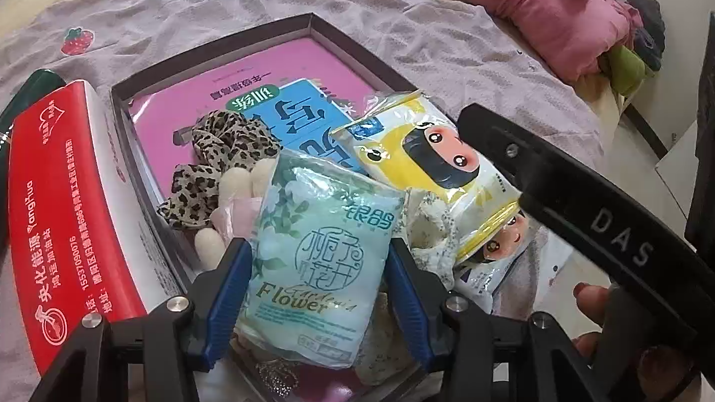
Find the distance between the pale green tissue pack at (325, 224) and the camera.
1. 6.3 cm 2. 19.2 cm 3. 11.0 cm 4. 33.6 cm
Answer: 3.
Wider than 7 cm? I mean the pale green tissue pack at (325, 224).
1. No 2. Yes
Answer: 1.
